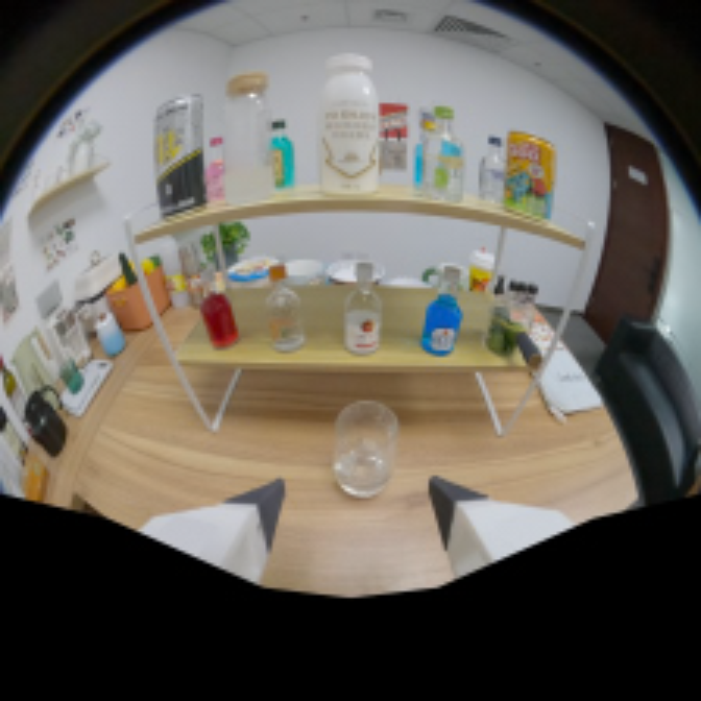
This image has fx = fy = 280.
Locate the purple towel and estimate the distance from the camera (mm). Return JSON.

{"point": null, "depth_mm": null}

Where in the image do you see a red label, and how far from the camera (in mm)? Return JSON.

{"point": [364, 314], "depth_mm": 271}

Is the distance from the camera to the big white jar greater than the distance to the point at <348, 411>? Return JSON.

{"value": false}

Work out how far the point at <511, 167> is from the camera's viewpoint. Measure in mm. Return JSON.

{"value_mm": 178}

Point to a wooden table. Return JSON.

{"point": [189, 439]}

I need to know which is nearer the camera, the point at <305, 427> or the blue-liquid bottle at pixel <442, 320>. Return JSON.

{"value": "blue-liquid bottle at pixel <442, 320>"}

